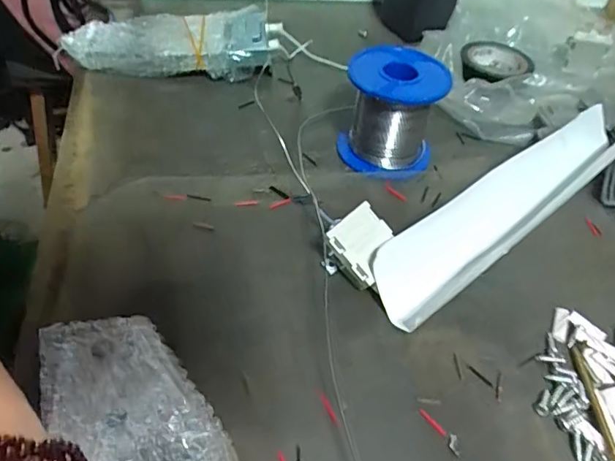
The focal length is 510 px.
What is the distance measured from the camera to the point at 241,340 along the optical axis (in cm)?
25.2

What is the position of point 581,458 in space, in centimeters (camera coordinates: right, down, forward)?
(12.2, 10.2, 22.4)

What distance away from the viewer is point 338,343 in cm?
24.7

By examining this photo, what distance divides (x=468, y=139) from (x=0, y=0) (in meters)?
0.660

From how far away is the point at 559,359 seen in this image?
10.03 inches

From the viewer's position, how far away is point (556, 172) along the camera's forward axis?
0.328m

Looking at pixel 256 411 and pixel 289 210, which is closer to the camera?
pixel 256 411

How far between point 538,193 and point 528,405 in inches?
5.43

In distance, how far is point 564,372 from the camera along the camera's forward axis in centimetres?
25.1

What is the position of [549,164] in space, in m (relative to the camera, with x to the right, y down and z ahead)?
(0.157, -0.043, 0.326)

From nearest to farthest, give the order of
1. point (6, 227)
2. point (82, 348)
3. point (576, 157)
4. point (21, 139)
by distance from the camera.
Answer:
point (82, 348) → point (576, 157) → point (6, 227) → point (21, 139)

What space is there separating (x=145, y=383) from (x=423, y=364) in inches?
5.10

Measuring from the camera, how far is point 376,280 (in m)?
0.258

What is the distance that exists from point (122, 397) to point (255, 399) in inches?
2.26

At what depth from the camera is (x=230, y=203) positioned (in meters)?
0.310

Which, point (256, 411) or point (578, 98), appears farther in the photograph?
point (578, 98)

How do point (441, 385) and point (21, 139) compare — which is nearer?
point (441, 385)

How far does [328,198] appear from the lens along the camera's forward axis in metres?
0.322

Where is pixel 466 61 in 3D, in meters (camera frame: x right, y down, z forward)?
(0.146, -0.154, 0.458)

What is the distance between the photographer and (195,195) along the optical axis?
0.310m

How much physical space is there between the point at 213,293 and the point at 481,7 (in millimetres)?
447

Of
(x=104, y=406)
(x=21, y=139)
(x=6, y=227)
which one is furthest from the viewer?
(x=21, y=139)

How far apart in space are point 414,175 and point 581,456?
0.190 meters
